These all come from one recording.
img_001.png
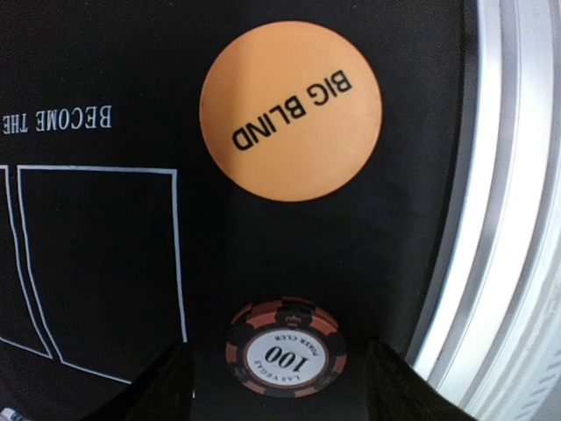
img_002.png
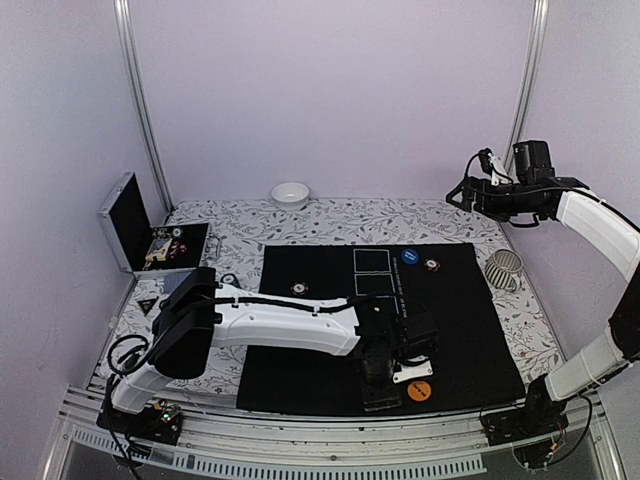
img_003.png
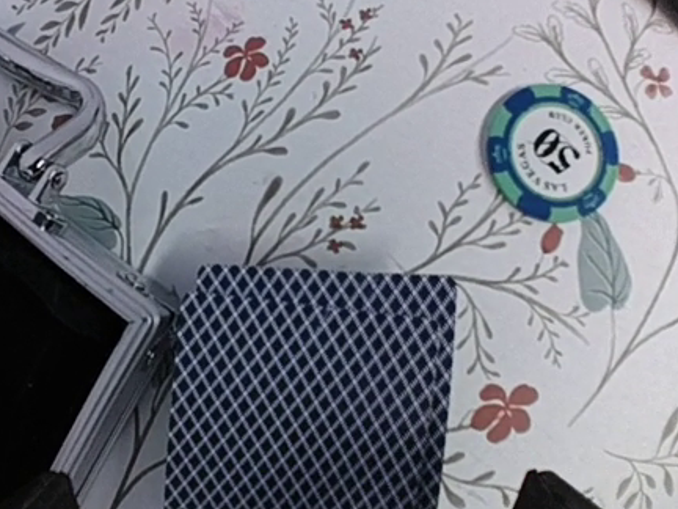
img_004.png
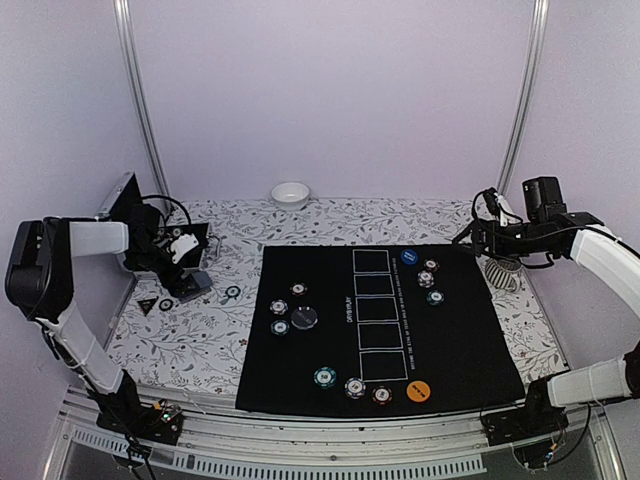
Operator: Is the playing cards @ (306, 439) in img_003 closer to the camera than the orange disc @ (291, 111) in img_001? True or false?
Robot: false
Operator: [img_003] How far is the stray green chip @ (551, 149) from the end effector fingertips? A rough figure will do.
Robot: ~11 cm
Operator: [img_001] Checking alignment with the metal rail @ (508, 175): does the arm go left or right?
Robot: right
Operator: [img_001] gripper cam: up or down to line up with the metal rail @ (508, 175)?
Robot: up
